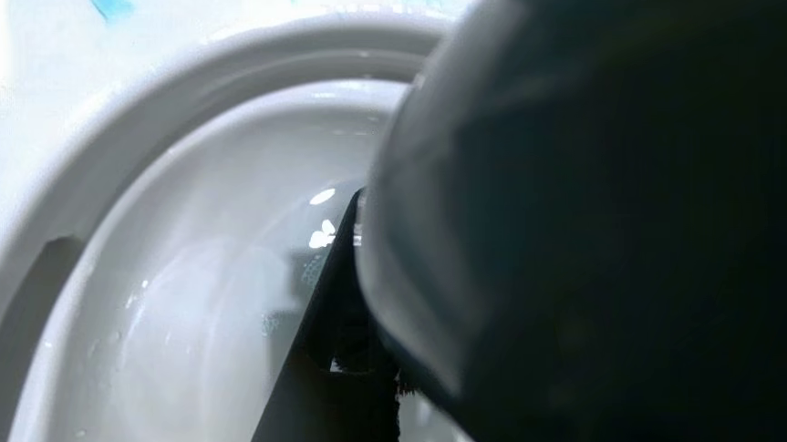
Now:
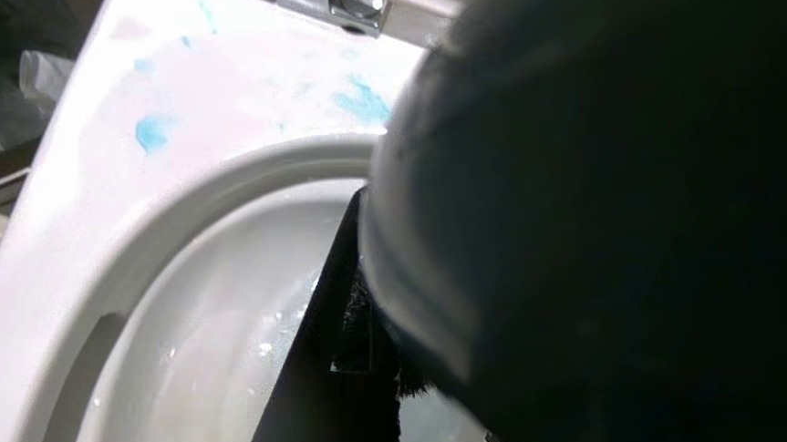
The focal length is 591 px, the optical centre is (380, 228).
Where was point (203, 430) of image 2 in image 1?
[181, 375]
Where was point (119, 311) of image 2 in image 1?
[73, 234]
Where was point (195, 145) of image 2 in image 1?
[174, 16]
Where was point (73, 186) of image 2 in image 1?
[4, 64]
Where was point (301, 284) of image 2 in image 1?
[300, 208]
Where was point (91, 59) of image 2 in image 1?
out of view
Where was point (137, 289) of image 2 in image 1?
[97, 207]
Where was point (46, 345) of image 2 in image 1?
out of view
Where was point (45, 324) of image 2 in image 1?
out of view
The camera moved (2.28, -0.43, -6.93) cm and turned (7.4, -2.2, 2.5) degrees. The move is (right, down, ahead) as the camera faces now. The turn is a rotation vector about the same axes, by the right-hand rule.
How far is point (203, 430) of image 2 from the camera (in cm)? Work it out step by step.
Match in image 1: (181, 375)
Lens distortion: small
Without the rotation = (181, 375) rotated by (-7.4, 2.2, -2.5) degrees = (207, 465)
Shift in y = 465 − 430 = 35 px
Pixels from centre = 465 − 228 = 237 px
Depth = (focal length × move down − pixels from centre × move ahead) / shift = (591 × (-0.43) − 237 × (-6.93)) / 35 = (-254.13 − (-1642.41)) / 35 = 1388.28 / 35 = 39.7 cm
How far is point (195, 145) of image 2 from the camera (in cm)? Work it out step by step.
Match in image 1: (174, 16)
Lens distortion: small
Without the rotation = (174, 16) rotated by (-7.4, 2.2, -2.5) degrees = (199, 109)
Shift in y = 109 − 145 = -36 px
Pixels from centre = 109 − 228 = -119 px
Depth = (focal length × move down − pixels from centre × move ahead) / shift = (591 × (-0.43) − (-119) × (-6.93)) / (-36) = (-254.13 − 824.67) / (-36) = -1078.8 / (-36) = 30.0 cm
